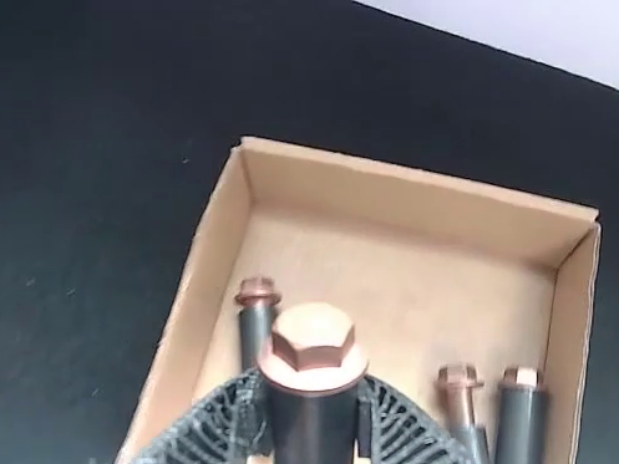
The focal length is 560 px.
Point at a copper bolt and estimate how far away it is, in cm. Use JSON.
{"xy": [258, 289], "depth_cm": 24.8}
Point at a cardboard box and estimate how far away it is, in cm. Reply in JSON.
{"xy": [448, 268], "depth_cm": 26.7}
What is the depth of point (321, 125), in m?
0.303
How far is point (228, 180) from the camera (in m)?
0.246
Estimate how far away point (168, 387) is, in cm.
22.2
